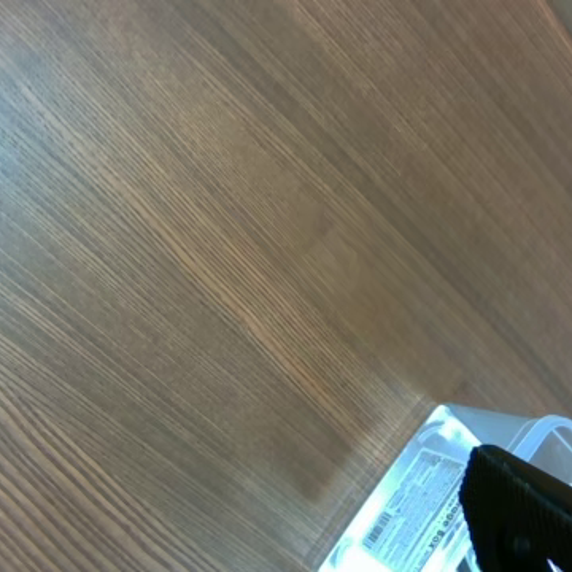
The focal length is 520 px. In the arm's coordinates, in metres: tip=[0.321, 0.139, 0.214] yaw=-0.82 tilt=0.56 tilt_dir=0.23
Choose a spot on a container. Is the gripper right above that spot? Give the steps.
Container: at (404, 534)
Going straight down, the gripper lands at: (108, 351)
Gap right in the image: about 0.174 m
Gap up in the image: about -0.110 m
Image right, in the arm's axes = (cos(yaw), sin(yaw)) = (cos(-0.82), sin(-0.82)) = (0.682, -0.731)
Image up, in the arm's axes = (-sin(yaw), cos(yaw)) = (0.731, 0.682)
Move = gap right * image right + gap up * image up = 0.174 * (0.682, -0.731) + (-0.110) * (0.731, 0.682) = (0.038, -0.202) m
New position = tip + move = (0.321, 0.139) + (0.038, -0.202) = (0.359, -0.063) m
Length of the move = sqrt(0.038^2 + (-0.202)^2) = 0.206 m
Lined up (within 0.02 m)? 0.206 >= 0.02, so no
